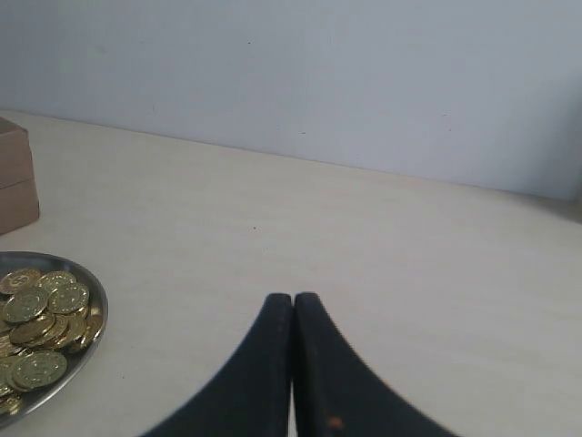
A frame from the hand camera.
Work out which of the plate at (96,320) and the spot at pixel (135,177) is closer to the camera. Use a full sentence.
Between the plate at (96,320) and the spot at pixel (135,177), the one that comes first in depth is the plate at (96,320).
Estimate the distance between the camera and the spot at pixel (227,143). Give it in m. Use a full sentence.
From the look of it, the spot at pixel (227,143) is 0.71 m from the camera.
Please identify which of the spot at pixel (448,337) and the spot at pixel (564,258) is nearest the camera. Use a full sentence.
In this photo, of the spot at pixel (448,337) and the spot at pixel (564,258), the one closer to the camera is the spot at pixel (448,337).
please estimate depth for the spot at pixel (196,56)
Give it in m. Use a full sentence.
The photo places the spot at pixel (196,56) at a depth of 0.64 m.
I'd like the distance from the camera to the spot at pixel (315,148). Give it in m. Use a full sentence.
The photo places the spot at pixel (315,148) at a depth of 0.68 m.
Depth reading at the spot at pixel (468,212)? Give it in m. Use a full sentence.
The depth of the spot at pixel (468,212) is 0.60 m.
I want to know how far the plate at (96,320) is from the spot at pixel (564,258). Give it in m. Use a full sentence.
distance from the plate at (96,320) to the spot at pixel (564,258) is roughly 0.50 m
